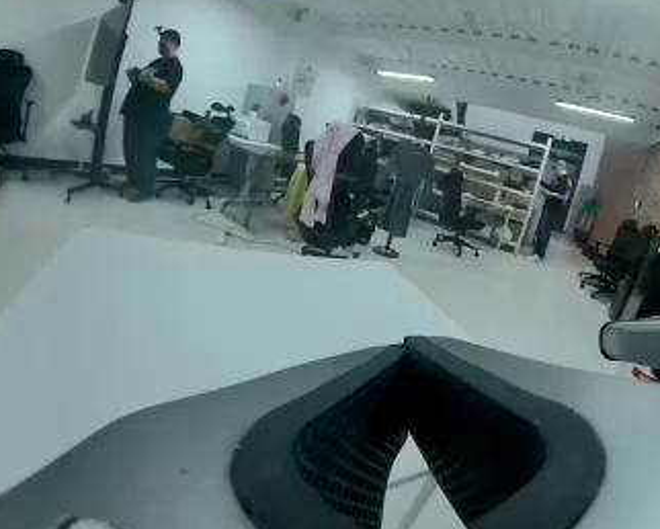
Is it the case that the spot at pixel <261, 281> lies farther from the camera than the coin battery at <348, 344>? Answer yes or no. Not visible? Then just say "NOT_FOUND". NOT_FOUND
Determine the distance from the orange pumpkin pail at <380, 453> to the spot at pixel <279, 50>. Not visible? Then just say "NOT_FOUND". NOT_FOUND
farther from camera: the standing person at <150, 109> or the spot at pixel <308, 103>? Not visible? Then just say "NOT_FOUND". The spot at pixel <308, 103>
